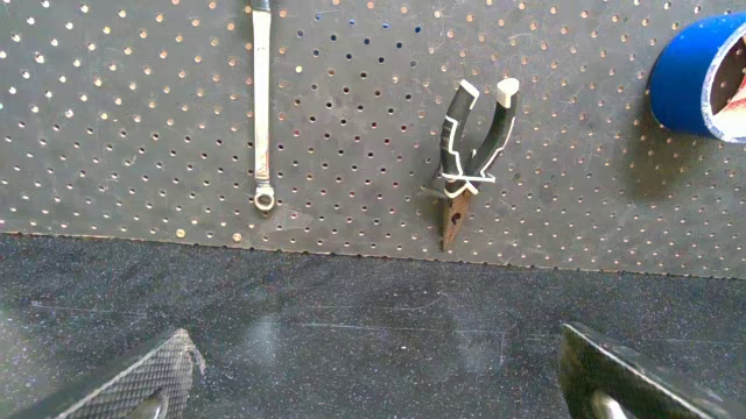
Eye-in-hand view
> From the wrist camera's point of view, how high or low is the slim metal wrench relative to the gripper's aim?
up: 36 millimetres
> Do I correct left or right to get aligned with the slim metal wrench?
left
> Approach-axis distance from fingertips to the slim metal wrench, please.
235 millimetres
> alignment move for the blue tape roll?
right: 227 millimetres and up: 50 millimetres
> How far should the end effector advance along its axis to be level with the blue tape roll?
245 millimetres
